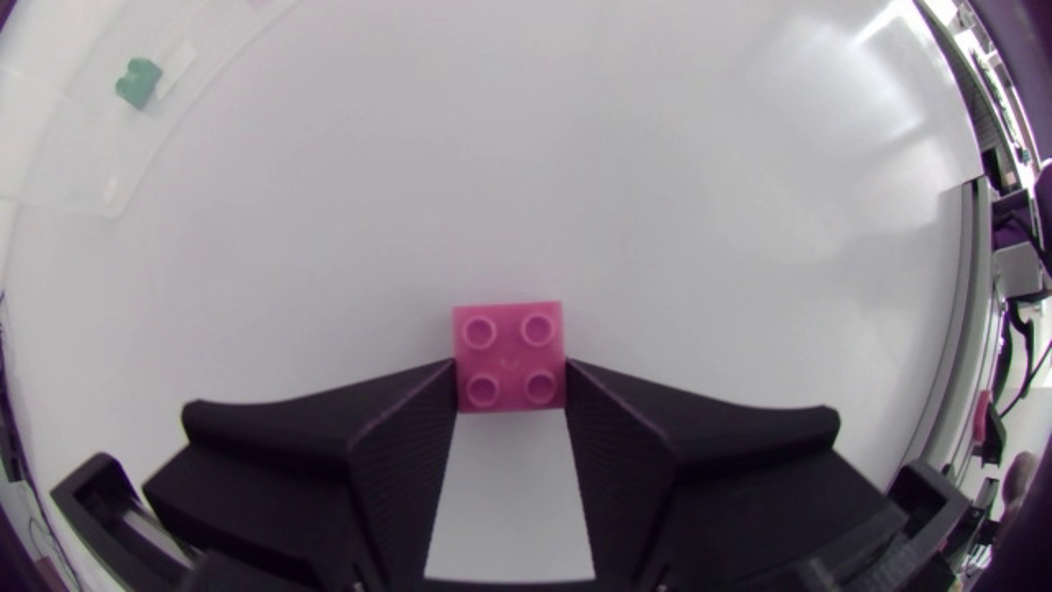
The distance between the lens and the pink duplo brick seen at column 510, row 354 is 10.3 cm.
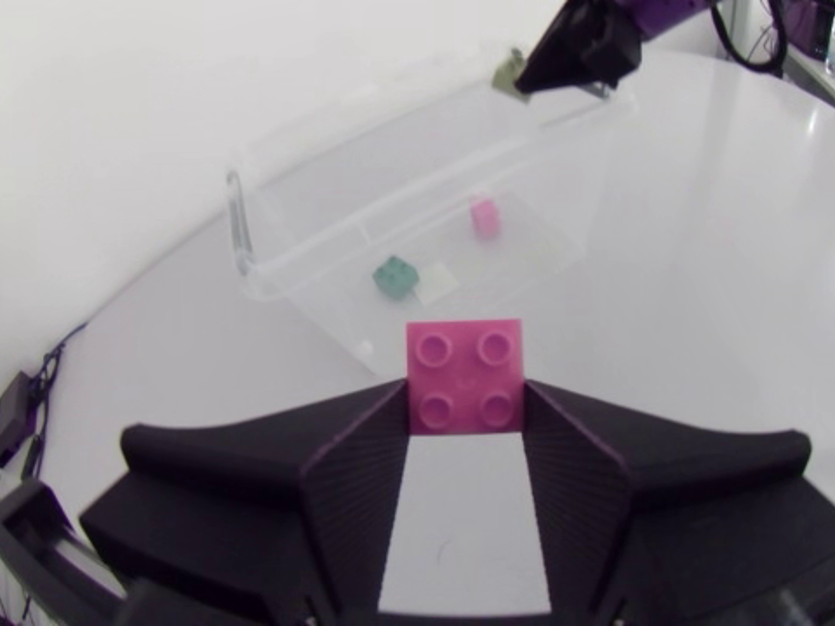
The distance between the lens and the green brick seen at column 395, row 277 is 36.8 cm.
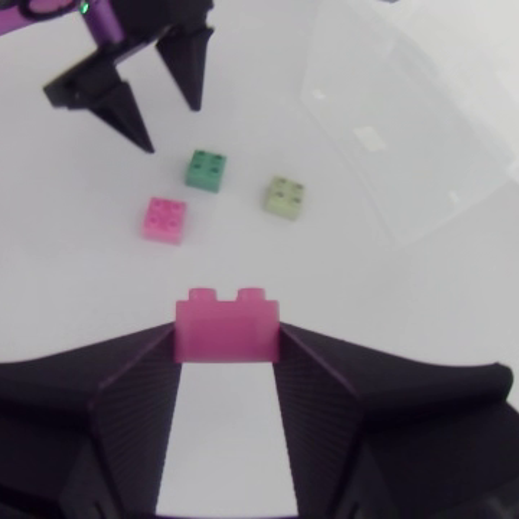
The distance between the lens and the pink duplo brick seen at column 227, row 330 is 9.7 cm.
